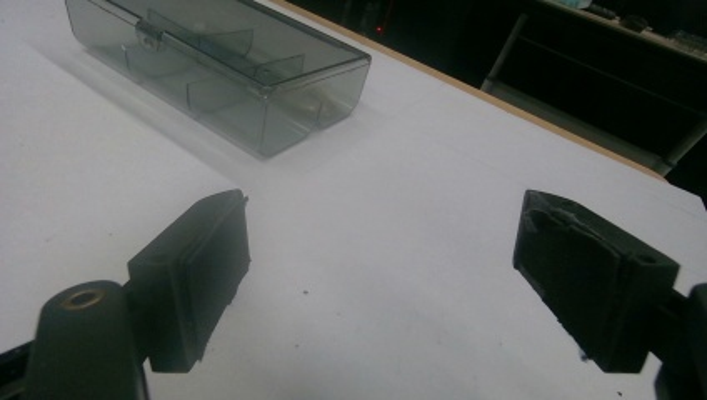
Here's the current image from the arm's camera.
> Determine whether the point at (417, 44) is positioned farther from the camera than the box seen at (225, 67).
[1] Yes
[2] No
[1]
> The point at (175, 352): more than 20 centimeters from the lens or not?
[1] Yes
[2] No
[2]
> Does the point at (524, 24) sit beyond the 300 centimeters mark from the camera?
[1] Yes
[2] No
[2]
